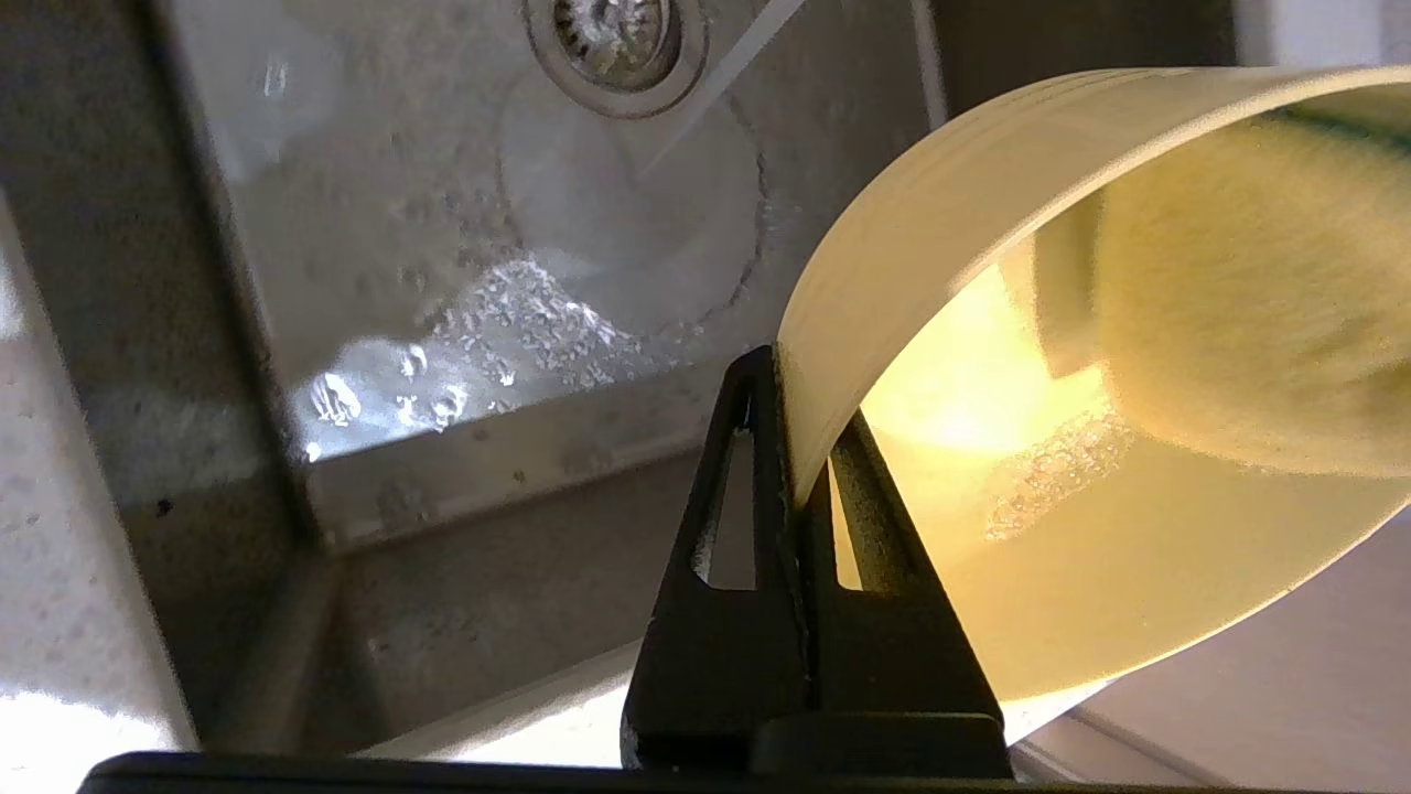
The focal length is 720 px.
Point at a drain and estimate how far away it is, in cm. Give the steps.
Pixel: (620, 47)
Edge pixels: (538, 58), (704, 58)
Span in the image = 704 - 538 = 166 px
Real span ≈ 10.7 cm
Distance = focal length × real span / span in the image = 720 × 10.7 / 166 = 46.4 cm
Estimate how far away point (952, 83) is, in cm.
51.3
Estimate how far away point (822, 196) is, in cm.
50.2
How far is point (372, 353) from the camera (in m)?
0.39
